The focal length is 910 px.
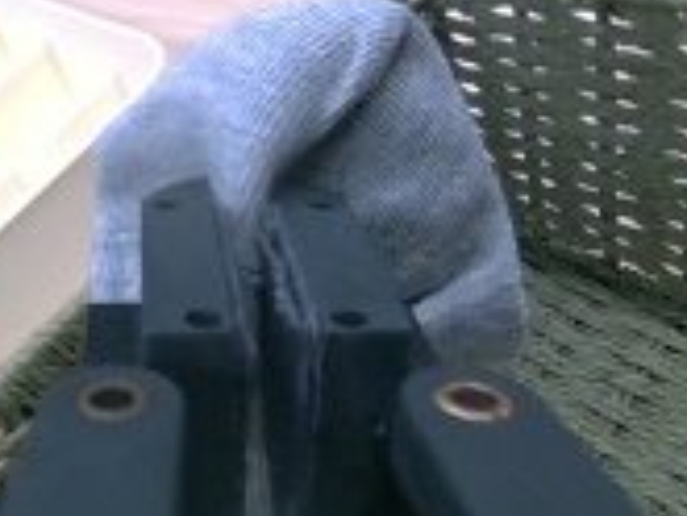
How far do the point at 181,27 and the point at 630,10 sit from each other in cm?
29.6

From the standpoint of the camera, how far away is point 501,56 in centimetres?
27.6

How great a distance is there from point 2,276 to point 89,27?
0.12 meters

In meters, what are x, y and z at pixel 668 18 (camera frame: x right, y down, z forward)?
(0.076, -0.058, 0.232)

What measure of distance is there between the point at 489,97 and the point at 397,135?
18.5cm

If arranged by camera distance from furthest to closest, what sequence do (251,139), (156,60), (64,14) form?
(64,14) → (156,60) → (251,139)

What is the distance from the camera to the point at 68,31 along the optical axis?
386mm

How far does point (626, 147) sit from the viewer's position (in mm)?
273

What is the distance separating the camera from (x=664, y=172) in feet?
0.89

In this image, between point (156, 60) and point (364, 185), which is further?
point (156, 60)

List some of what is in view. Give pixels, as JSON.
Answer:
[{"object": "grey knitted sock", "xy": [360, 118]}]

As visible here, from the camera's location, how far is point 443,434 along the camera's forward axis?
0.07 metres

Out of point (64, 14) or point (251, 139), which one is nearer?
point (251, 139)

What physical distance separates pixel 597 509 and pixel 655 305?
258mm

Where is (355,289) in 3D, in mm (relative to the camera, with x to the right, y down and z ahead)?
(1, 3, 85)

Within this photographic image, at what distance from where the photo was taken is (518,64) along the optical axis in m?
0.27

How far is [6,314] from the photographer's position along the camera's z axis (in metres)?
0.32

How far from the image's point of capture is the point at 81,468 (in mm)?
60
